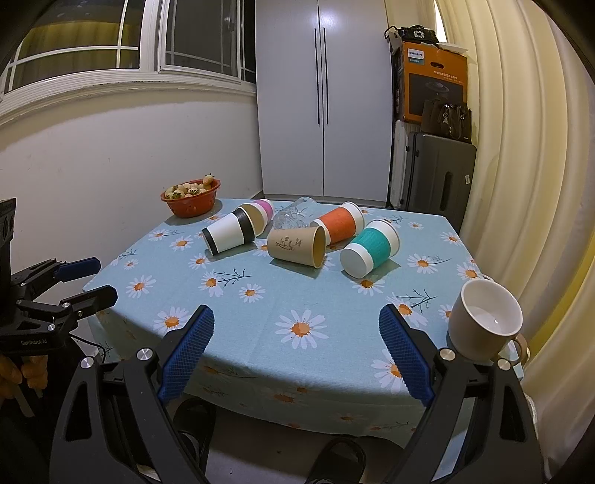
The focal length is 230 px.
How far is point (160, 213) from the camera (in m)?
0.872
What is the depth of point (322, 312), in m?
0.303
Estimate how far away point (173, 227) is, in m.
0.559
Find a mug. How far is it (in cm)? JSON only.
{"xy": [474, 335], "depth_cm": 17.8}
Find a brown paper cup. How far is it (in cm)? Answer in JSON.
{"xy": [302, 246], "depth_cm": 35.7}
